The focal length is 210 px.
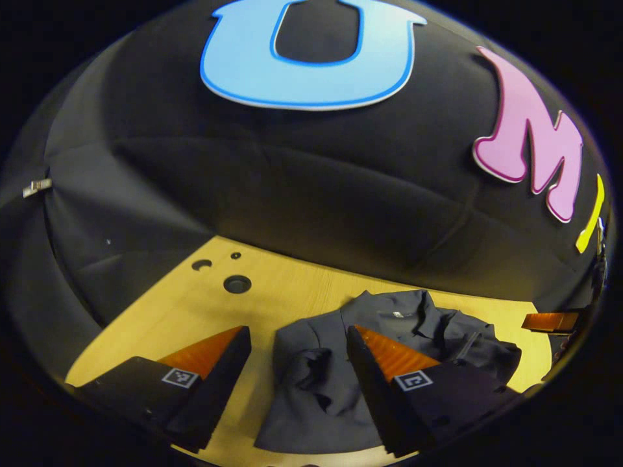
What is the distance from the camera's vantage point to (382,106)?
0.193m

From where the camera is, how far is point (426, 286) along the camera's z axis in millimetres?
398

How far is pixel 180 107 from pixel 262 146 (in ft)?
0.587

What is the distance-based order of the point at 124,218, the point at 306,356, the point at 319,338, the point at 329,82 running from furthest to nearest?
the point at 124,218
the point at 319,338
the point at 306,356
the point at 329,82

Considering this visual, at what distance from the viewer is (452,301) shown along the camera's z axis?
1.257 feet

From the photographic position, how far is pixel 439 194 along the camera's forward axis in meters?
0.252

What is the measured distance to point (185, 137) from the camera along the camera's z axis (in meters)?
0.272

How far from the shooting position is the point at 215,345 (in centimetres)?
10.8

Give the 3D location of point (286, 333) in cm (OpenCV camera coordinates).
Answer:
(-3.6, 17.1, 27.9)

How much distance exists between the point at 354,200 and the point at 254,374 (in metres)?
0.315

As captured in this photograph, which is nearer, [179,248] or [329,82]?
[329,82]

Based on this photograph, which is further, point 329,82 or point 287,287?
point 287,287

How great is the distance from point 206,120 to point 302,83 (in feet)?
0.529

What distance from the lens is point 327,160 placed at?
26.4cm

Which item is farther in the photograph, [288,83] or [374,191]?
[374,191]

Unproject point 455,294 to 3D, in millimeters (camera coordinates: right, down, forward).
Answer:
(359, 168, 404)

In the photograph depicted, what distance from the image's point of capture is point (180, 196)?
369mm

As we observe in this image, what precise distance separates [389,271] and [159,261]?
0.559 meters

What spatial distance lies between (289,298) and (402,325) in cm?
21.4

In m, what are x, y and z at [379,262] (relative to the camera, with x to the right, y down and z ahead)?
(0.130, 0.061, 0.376)

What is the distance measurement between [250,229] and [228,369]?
334 mm

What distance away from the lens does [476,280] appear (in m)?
0.342

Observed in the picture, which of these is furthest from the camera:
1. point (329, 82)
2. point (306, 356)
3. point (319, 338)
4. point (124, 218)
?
point (124, 218)
